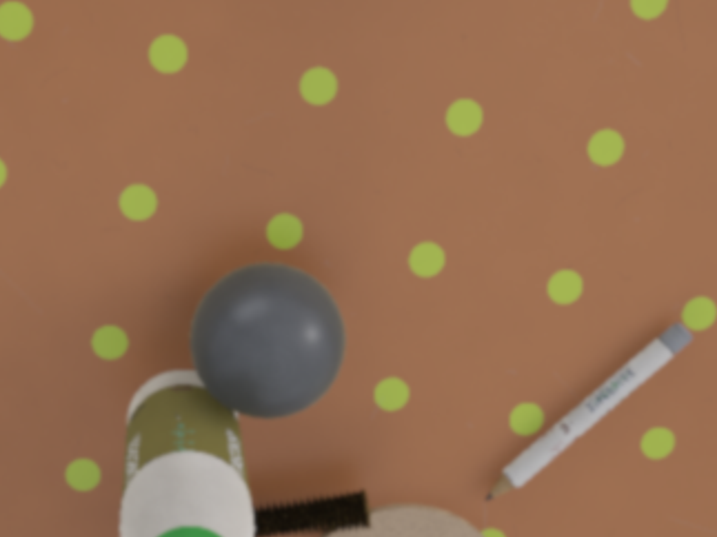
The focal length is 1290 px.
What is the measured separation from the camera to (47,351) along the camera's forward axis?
1.591 feet

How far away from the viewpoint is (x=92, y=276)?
1.573ft

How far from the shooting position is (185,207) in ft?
1.567

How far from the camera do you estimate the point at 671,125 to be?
1.629 feet

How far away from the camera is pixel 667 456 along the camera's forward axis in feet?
1.757

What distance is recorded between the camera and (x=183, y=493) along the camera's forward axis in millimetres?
400

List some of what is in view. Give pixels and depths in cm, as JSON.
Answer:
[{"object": "ball", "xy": [267, 340], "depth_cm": 43.8}, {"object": "bottle", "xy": [185, 504], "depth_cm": 39.6}, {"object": "pen", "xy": [591, 409], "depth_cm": 51.5}]
